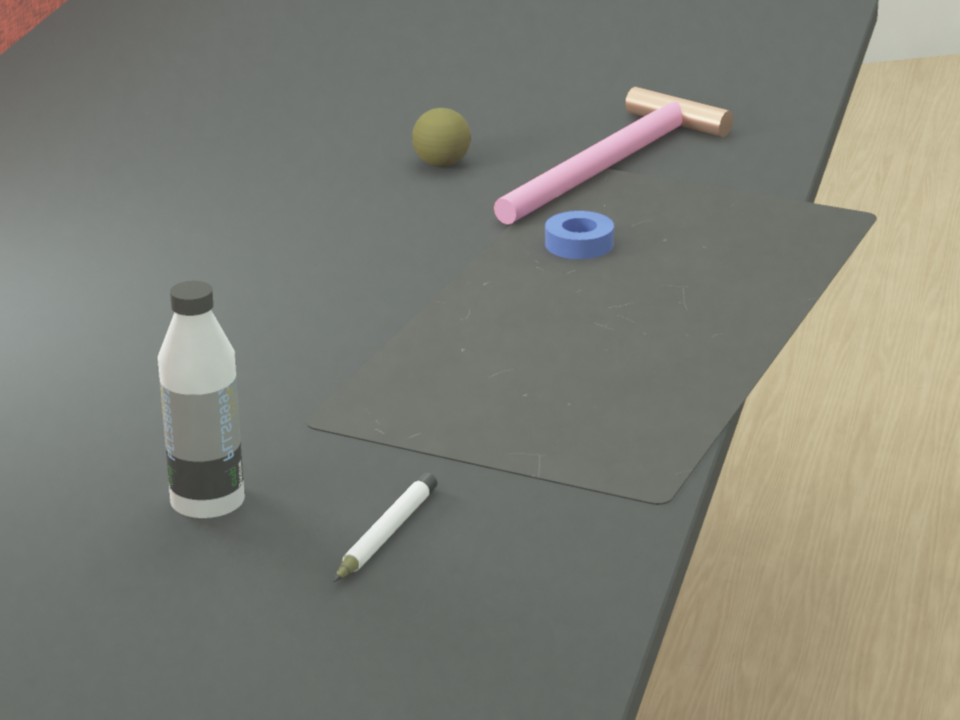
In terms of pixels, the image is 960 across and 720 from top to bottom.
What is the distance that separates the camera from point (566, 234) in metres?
2.117

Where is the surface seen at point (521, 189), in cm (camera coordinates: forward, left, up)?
(218.9, -3.8, 15.7)

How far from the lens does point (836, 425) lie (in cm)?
334.5

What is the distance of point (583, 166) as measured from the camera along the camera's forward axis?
7.369 feet

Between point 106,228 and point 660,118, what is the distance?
0.555 m

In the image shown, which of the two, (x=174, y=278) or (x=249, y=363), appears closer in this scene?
(x=249, y=363)

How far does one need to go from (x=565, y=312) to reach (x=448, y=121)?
328mm

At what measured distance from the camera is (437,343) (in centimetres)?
197.7

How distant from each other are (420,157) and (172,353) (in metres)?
0.653

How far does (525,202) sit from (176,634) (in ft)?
2.305

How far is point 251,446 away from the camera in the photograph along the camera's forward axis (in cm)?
183.3

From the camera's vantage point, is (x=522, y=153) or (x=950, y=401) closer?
(x=522, y=153)

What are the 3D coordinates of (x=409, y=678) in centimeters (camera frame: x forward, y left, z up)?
(156.2, 4.6, -20.9)

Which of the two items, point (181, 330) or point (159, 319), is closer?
point (181, 330)

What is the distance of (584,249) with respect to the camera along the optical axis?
2.111 metres

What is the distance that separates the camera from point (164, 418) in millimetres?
1721

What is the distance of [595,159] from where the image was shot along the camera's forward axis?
226.0cm
